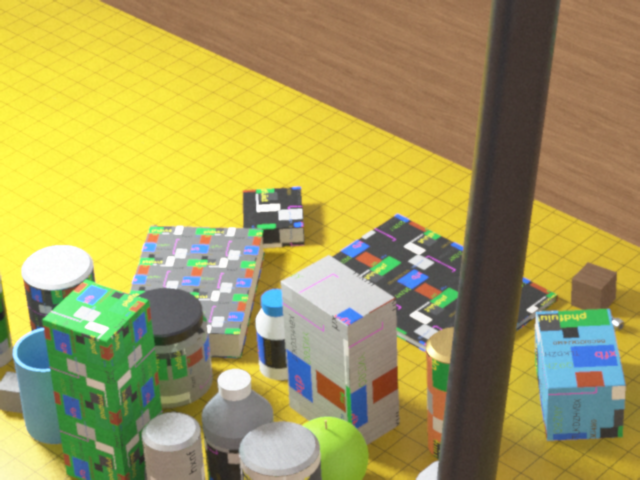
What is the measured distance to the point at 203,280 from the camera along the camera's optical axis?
2240 millimetres

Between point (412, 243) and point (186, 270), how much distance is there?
257 mm

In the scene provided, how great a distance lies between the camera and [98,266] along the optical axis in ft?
7.63

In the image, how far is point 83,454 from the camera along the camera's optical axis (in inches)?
79.28

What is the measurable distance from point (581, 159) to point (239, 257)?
1.52 meters

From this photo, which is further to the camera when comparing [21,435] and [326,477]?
[21,435]

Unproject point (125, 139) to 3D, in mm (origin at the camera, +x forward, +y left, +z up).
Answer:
(2535, 237, 123)

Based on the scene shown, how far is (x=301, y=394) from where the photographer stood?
2.08 meters

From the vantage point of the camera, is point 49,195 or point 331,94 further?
point 331,94

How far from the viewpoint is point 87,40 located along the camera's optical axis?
8.967 ft

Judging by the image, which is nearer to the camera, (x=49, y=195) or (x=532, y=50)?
(x=532, y=50)

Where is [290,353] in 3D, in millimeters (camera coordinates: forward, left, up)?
(2066, 29, -113)

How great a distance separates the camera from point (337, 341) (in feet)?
6.51

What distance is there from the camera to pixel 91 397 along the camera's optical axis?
1958 mm

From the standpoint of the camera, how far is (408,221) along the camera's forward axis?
7.718ft

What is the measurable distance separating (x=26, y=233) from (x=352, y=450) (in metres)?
0.59

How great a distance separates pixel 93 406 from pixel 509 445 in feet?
1.36
